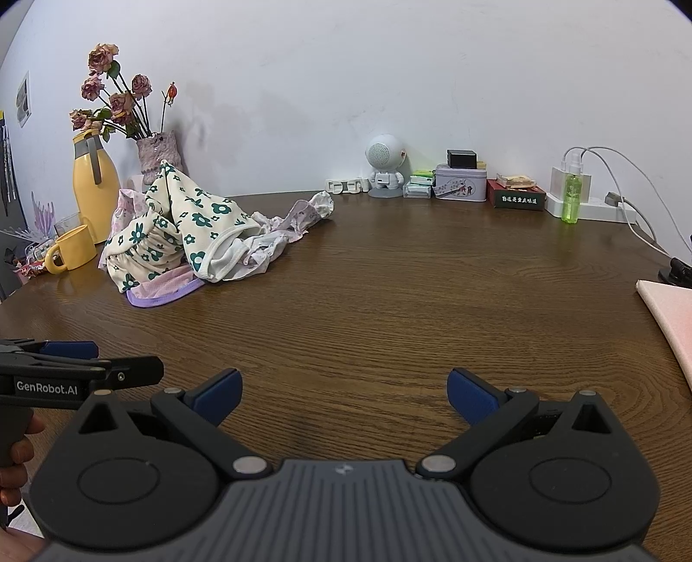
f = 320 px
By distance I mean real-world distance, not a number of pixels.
Question: Tell me how far it is between the spot at <270, 286> and the spot at <214, 434>.
Answer: approximately 0.303 m

Question: Between the spot at <270, 286> and the spot at <498, 100>, what's closest to the camera?
Answer: the spot at <270, 286>

Question: How far away does the spot at <214, 434> sit from the point where this was shot?
Answer: approximately 0.065 m

Question: How far back from the lens is the spot at <410, 17>?
Answer: approximately 0.479 m

Question: Can you tell me which is farther away, the spot at <74, 259> or the spot at <331, 515>?
Answer: the spot at <74, 259>

Question: What's the range from the camera to the spot at <283, 369>?
Answer: approximately 0.243 m

Question: Tell me how far it is between the spot at <283, 369> and the spot at <331, 515>.
Answer: approximately 0.206 m

